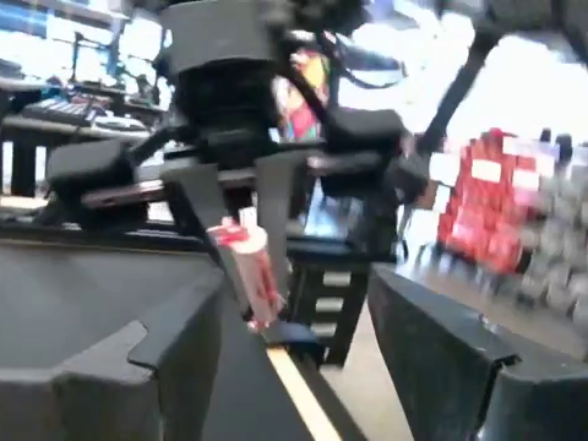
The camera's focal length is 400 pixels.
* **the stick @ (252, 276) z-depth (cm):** 16.5
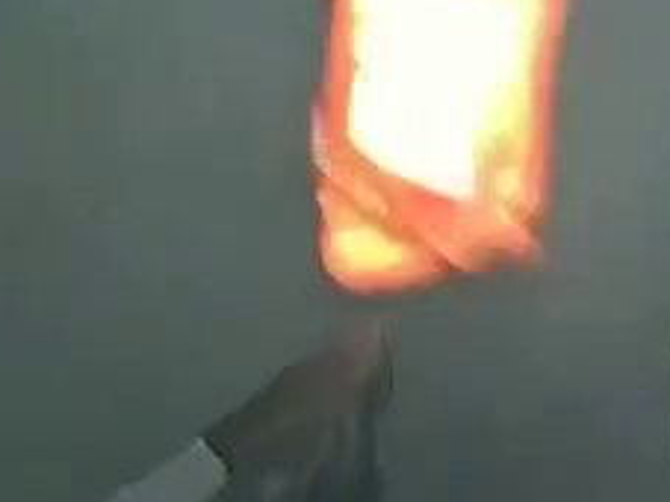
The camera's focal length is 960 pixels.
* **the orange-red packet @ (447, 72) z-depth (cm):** 17.7
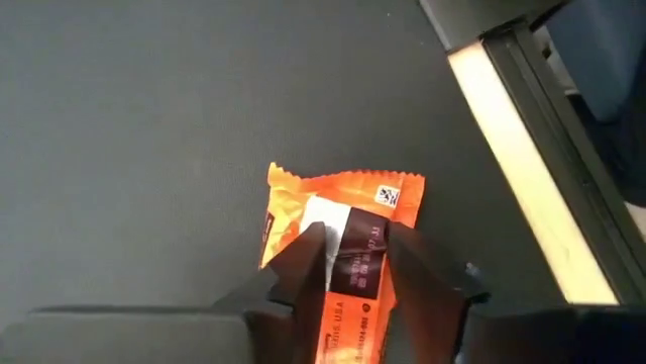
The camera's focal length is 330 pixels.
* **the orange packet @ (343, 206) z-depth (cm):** 10.3
